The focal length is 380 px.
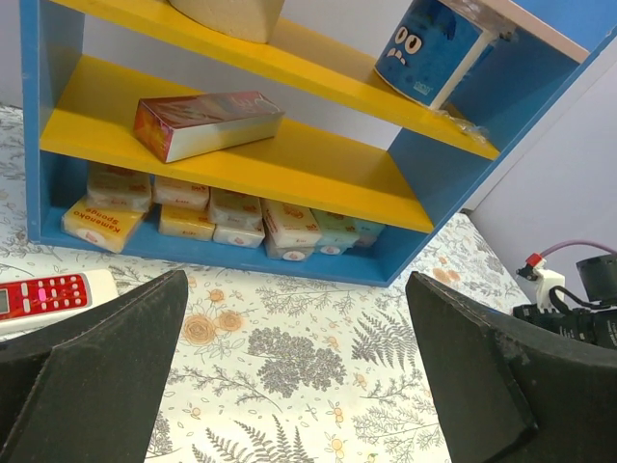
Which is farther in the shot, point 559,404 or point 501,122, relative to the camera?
point 501,122

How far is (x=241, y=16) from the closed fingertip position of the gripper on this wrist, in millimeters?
290

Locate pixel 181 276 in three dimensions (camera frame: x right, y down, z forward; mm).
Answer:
(-46, 16, 147)

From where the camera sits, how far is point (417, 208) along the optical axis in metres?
0.566

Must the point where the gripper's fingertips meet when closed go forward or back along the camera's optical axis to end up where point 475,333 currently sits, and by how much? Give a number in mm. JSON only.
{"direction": "back", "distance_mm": 58}

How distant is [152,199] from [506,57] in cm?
49.3

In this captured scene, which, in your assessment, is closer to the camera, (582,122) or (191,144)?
(191,144)

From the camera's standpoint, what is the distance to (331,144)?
59.5cm

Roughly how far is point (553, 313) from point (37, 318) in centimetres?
61.9

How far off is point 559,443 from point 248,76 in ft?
2.220

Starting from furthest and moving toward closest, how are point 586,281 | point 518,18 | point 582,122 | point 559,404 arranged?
point 582,122 → point 586,281 → point 518,18 → point 559,404

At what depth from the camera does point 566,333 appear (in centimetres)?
48.4

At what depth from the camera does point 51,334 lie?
84 millimetres

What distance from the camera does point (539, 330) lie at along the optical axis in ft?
0.289

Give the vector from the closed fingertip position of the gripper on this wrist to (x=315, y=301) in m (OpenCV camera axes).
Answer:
(0.023, 0.077, 0.396)

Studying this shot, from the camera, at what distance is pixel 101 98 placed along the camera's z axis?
42.0 centimetres

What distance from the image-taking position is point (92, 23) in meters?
0.547

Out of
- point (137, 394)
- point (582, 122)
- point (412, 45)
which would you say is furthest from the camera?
point (582, 122)

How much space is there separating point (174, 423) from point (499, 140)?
1.610 feet

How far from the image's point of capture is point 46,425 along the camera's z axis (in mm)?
69

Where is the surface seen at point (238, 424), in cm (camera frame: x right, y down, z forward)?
(-6.3, 19.1, 37.8)

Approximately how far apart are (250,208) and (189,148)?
138mm

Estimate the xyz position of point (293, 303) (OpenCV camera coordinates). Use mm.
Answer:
(-10, 94, 524)

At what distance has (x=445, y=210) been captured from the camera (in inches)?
21.06

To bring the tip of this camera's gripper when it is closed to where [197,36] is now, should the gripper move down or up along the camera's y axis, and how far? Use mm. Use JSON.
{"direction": "up", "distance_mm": 183}

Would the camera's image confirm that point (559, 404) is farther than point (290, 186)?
No

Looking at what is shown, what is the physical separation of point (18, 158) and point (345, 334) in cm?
49.9
